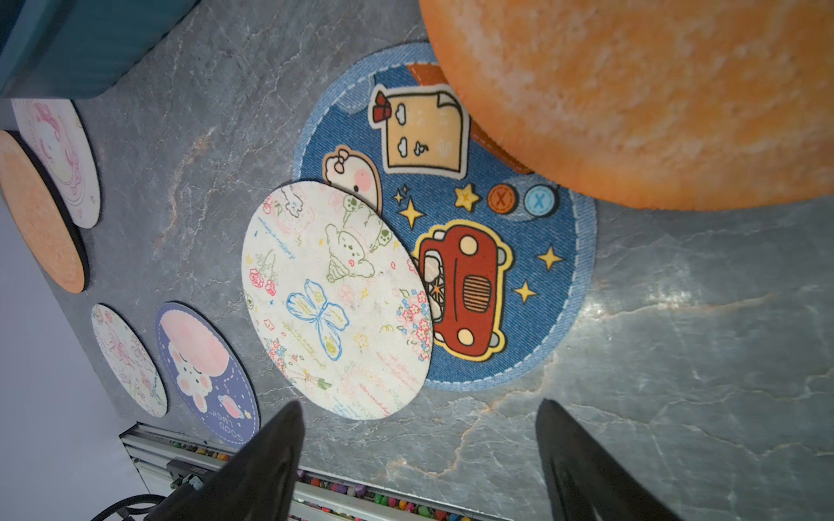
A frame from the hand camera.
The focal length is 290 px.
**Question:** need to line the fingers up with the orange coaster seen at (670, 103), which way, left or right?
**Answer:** right

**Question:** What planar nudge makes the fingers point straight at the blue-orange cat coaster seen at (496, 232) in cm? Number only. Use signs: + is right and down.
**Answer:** 3.8, -3.4

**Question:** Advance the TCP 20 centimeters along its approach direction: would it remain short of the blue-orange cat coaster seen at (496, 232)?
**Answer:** No

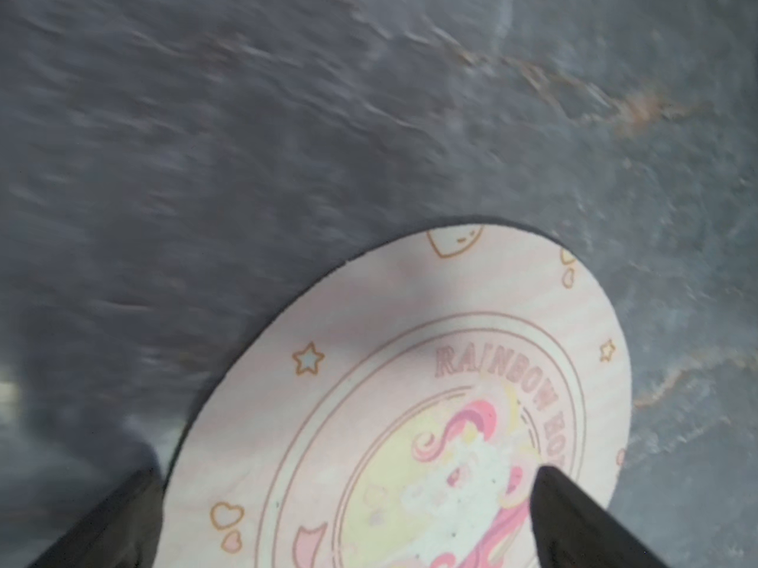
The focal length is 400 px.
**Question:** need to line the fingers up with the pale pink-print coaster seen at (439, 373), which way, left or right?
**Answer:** right

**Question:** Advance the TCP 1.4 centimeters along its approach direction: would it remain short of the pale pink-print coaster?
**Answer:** Yes

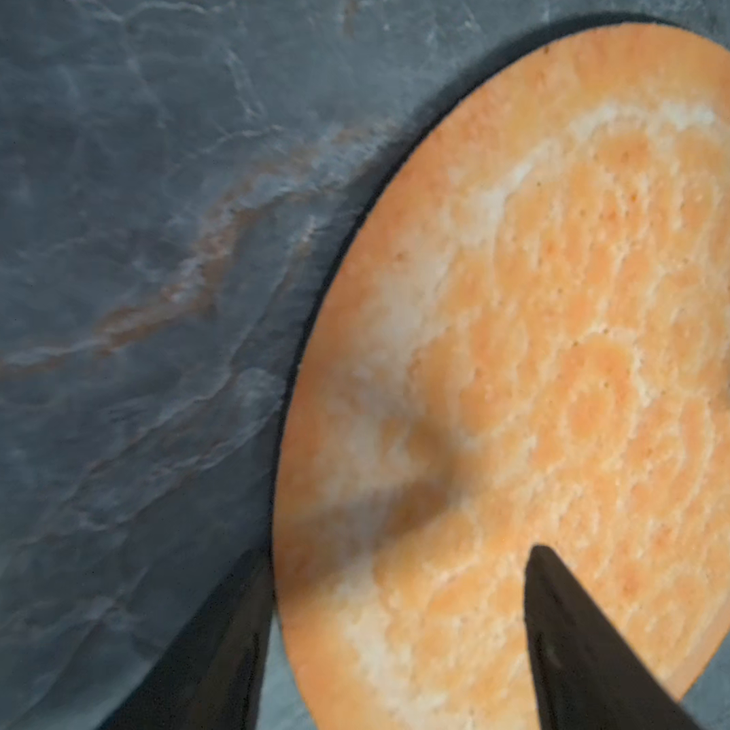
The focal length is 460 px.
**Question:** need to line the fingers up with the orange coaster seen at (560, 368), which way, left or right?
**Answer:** right

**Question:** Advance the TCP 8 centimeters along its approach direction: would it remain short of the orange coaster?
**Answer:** No

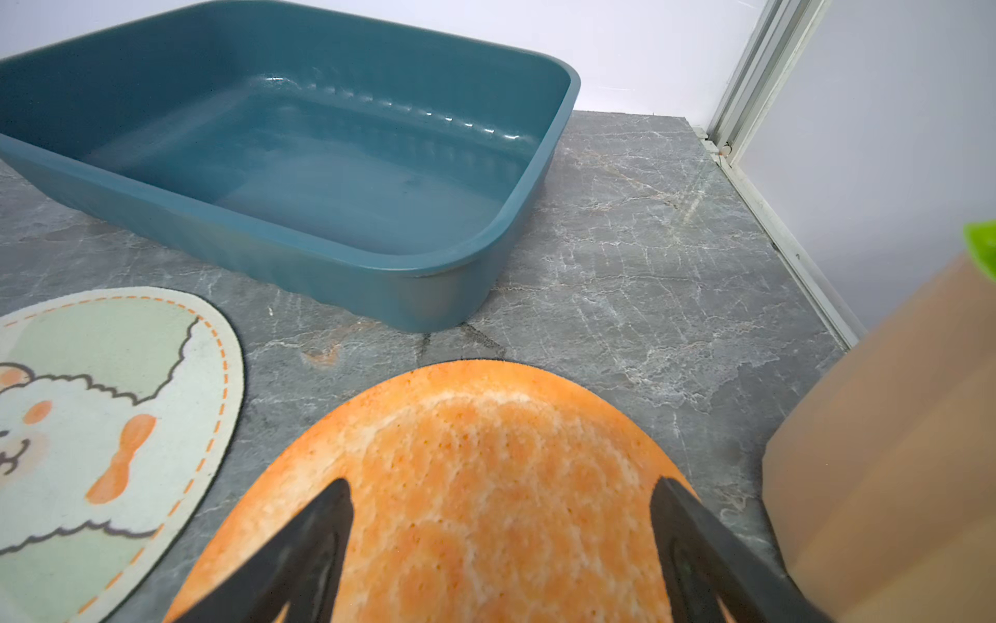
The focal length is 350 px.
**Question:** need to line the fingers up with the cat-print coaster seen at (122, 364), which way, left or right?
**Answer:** left

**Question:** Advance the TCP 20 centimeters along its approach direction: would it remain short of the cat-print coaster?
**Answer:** No

